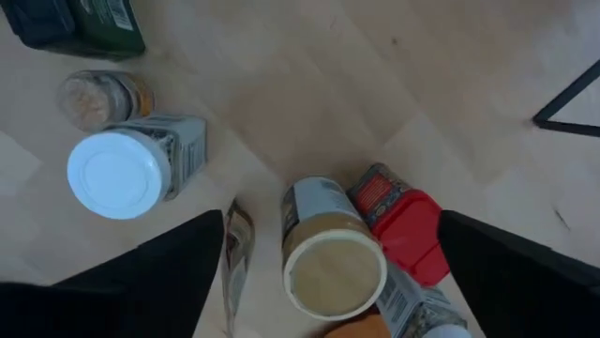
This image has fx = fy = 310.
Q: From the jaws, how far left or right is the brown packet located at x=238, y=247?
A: Left: 5.7 cm.
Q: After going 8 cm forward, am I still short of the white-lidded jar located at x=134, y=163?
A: No.
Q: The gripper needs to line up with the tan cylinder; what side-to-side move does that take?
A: Right: 0.7 cm.
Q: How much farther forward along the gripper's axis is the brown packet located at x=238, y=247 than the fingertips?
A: About 9.2 cm.
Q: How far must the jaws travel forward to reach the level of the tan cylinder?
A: About 4.6 cm.
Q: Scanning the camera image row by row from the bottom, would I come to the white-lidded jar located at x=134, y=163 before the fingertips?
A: No.
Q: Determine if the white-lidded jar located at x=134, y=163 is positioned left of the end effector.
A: Yes.
